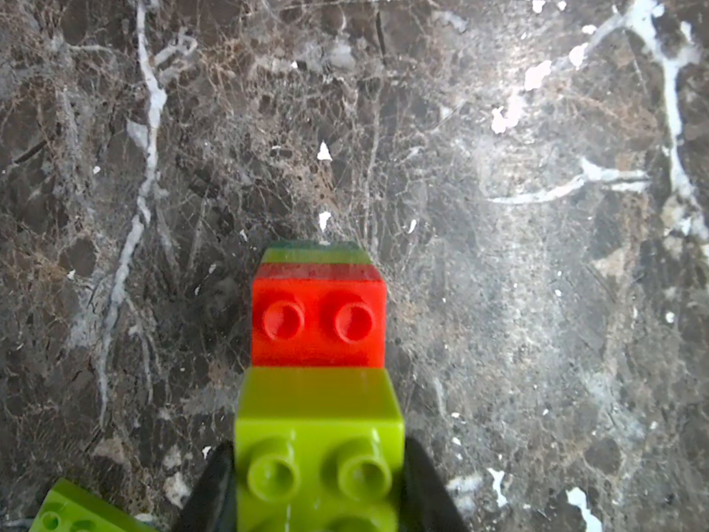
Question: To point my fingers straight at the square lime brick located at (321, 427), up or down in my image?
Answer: Up

